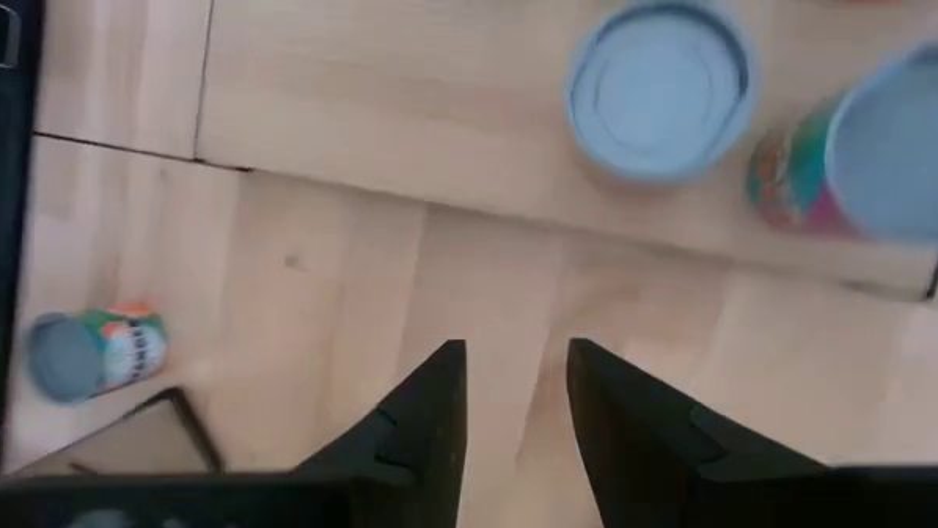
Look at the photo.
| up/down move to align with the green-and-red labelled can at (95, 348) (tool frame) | Down 10 cm |
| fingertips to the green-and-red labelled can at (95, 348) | 34 cm |
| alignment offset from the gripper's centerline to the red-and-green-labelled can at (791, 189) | Right 12 cm, then up 2 cm |
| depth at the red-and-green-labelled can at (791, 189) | 20 cm |
